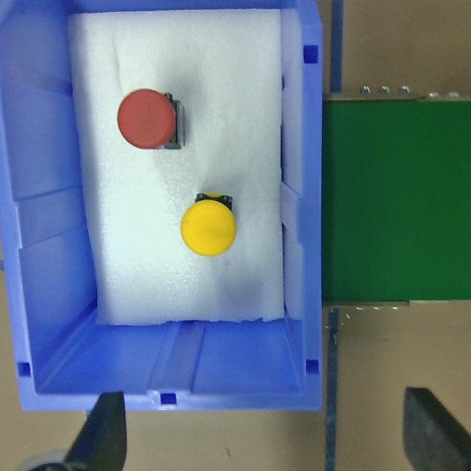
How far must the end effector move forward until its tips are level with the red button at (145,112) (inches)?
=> 5.1
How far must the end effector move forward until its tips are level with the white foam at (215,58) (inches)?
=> 7.9
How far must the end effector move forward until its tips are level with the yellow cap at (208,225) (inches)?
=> 6.1
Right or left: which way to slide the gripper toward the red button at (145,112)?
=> left
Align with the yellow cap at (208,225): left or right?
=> left
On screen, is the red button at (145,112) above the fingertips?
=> yes
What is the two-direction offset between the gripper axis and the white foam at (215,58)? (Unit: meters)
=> 0.022 to the left / 0.170 up
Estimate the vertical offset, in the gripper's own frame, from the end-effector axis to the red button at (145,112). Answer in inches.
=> 4.7 up
